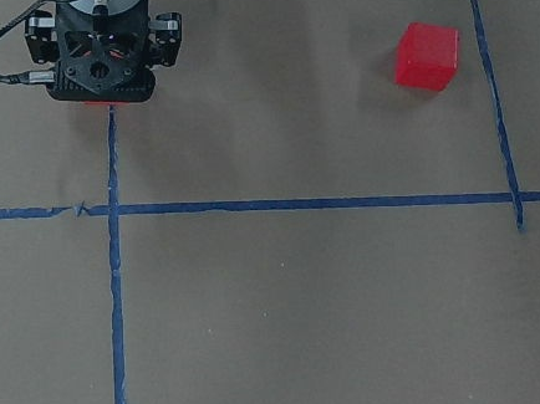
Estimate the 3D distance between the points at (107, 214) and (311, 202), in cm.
20.1
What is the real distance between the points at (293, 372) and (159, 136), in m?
0.260
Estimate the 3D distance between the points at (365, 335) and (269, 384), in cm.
10.1
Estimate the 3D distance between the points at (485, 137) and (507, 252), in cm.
12.1
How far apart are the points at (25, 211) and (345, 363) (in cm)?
33.1
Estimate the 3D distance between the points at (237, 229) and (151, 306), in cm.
11.1
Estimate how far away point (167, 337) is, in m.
0.782
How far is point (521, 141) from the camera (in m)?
0.883
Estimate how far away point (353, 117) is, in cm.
88.6
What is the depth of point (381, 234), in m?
0.839
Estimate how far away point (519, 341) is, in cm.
80.1
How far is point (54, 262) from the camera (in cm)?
81.3
